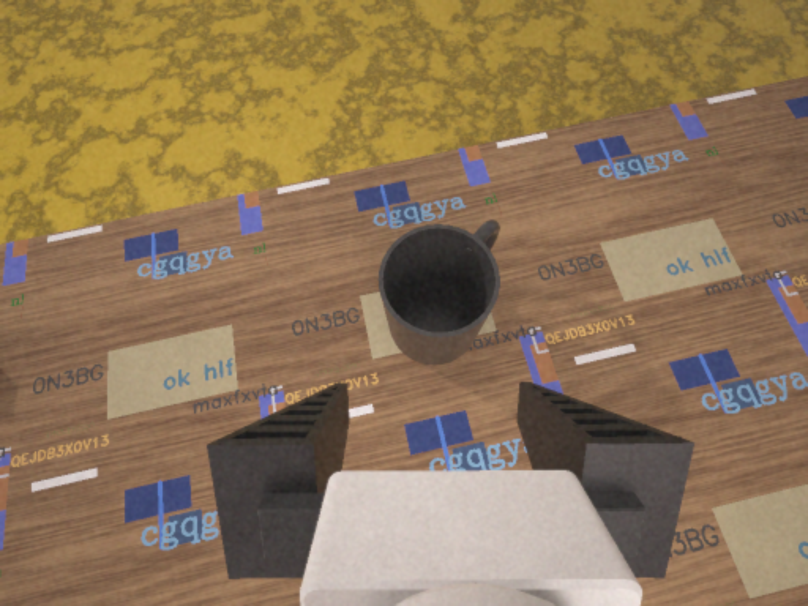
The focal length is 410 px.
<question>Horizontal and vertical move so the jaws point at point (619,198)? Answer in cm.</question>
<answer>19.0cm to the right / 6.6cm up</answer>
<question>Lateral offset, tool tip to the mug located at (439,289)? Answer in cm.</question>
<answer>1.9cm to the right</answer>
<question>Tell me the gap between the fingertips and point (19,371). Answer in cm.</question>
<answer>39.1cm</answer>
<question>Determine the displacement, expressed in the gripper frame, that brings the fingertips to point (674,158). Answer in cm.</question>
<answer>25.0cm to the right / 10.2cm up / 28.1cm forward</answer>
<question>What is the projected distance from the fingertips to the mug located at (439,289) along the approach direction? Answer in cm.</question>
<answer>20.8cm</answer>
